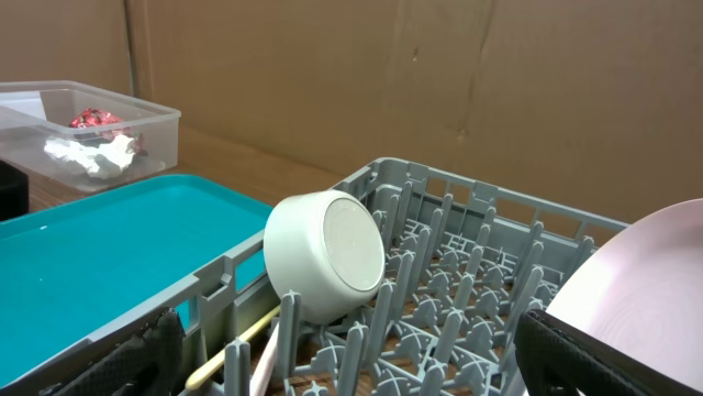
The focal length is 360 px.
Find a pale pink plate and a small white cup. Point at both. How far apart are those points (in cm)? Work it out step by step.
Pale pink plate: pixel (628, 298), depth ≈ 27.0 cm
Small white cup: pixel (323, 245), depth ≈ 27.0 cm
Difference across the image ≈ 23.7 cm
Depth difference = 27.0 - 27.0 = 0.0 cm
Distance = √(difference across the image² + depth difference²) = √(23.7² + 0.0²) = 23.7 cm
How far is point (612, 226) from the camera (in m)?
0.419
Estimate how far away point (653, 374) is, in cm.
6.0
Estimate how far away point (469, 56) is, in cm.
54.3
